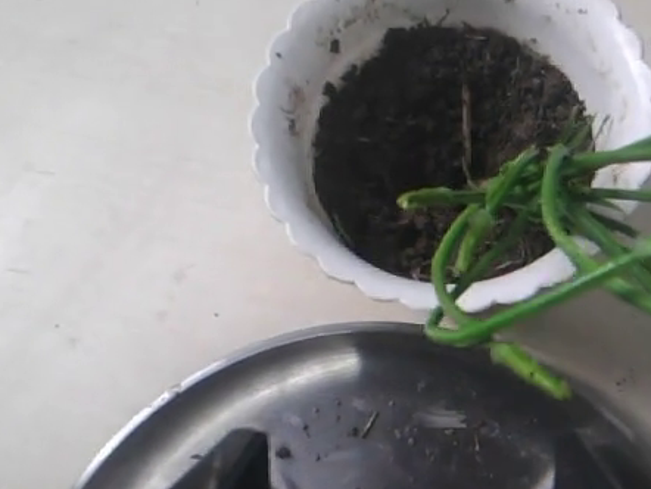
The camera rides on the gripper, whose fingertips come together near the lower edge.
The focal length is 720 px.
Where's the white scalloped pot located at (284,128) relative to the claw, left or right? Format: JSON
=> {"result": "left"}
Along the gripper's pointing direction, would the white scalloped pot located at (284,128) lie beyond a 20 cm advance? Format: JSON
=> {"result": false}
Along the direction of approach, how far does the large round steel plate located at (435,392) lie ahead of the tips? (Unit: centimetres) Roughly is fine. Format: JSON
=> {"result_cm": 13}
